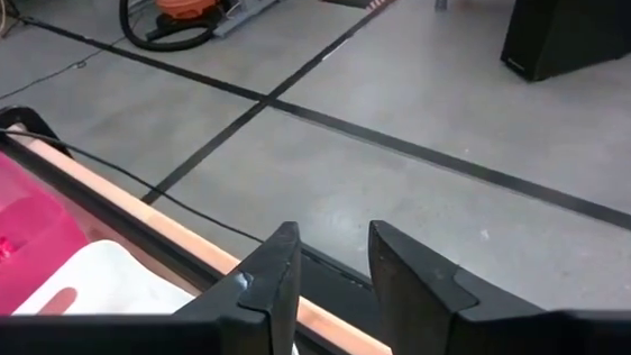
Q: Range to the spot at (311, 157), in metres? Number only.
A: 1.662
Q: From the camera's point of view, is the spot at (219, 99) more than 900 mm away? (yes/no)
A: Yes
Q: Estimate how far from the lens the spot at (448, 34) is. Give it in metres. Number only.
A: 2.284
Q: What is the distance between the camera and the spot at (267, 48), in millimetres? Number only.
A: 2413
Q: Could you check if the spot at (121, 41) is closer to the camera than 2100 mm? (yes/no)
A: No
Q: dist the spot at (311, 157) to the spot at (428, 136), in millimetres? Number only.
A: 543
